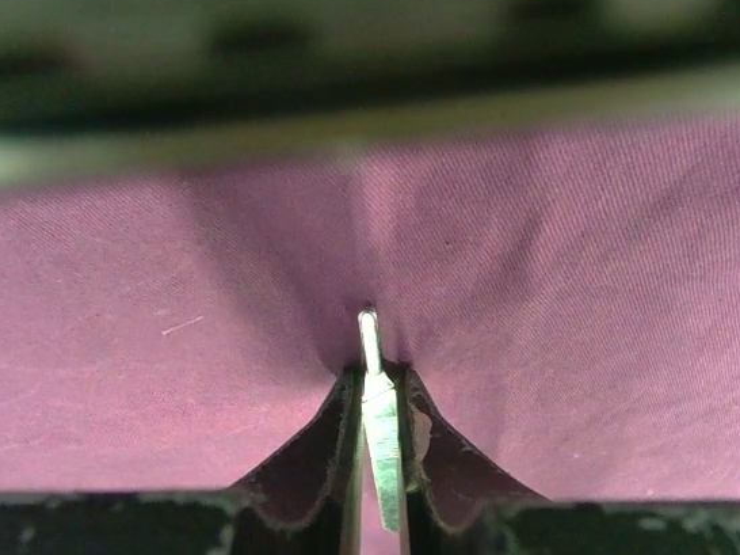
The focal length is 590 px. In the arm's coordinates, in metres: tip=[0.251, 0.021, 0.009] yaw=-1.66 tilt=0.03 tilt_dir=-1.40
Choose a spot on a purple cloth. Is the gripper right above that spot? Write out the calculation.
Purple cloth: at (659, 288)
Going straight down, the gripper lands at: (379, 380)
Error right in the picture ~ 0.060 m
Error up in the picture ~ 0.034 m
Picture right, in the arm's axes = (cos(yaw), sin(yaw)) = (cos(-1.66), sin(-1.66)) = (-0.089, -0.996)
Picture up, in the arm's axes = (-sin(yaw), cos(yaw)) = (0.996, -0.089)
Move = error right * picture right + error up * picture up = 0.060 * (-0.089, -0.996) + 0.034 * (0.996, -0.089) = (0.029, -0.063) m
Target = tip + move = (0.251, 0.021) + (0.029, -0.063) = (0.280, -0.042) m
Distance to move = sqrt(0.029**2 + (-0.063)**2) = 0.069 m
Lined up (within 0.02 m)? 0.069 >= 0.02, so no
